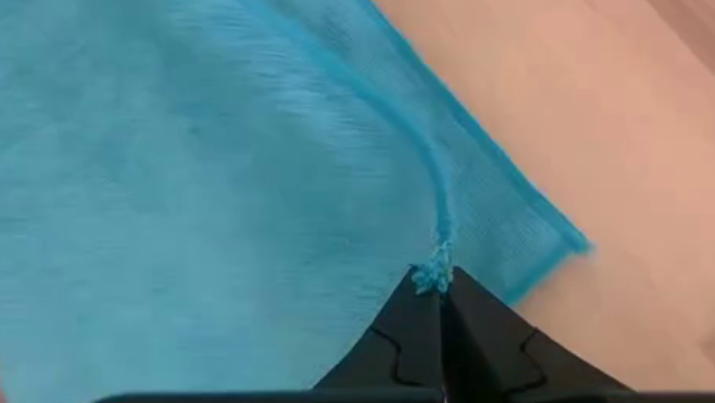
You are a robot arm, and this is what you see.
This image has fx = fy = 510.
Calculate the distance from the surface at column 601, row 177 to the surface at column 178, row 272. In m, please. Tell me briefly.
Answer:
Estimated: 0.163m.
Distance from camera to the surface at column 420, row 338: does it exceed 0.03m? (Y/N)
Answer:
Y
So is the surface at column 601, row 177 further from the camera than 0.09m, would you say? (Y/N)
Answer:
Y
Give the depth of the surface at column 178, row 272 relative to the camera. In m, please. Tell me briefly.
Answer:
Roughly 0.201m.
